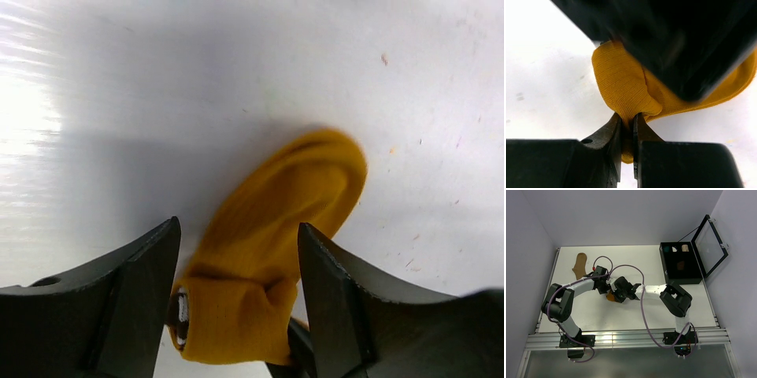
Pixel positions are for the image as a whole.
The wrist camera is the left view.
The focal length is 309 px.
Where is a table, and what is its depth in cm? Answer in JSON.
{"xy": [236, 63], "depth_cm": 12.9}
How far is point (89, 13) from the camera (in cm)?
10.3
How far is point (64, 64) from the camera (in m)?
0.108
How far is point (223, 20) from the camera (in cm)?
11.9
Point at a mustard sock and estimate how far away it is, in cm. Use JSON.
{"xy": [284, 213], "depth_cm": 16.7}
